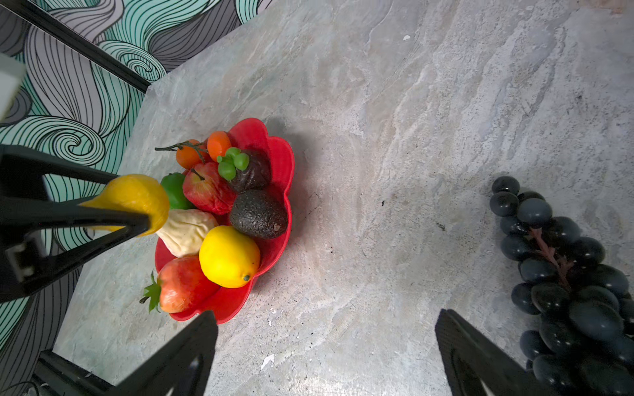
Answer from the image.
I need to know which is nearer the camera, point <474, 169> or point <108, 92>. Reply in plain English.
Between point <474, 169> and point <108, 92>, the lens is nearest to point <474, 169>.
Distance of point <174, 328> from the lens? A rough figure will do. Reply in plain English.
The z-distance from the camera to point <174, 328> is 35 cm.
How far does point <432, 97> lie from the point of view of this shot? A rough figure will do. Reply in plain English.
The z-distance from the camera to point <432, 97> is 24 cm.
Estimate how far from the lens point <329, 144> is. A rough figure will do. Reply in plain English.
The camera is separated from point <329, 144> by 30 cm.
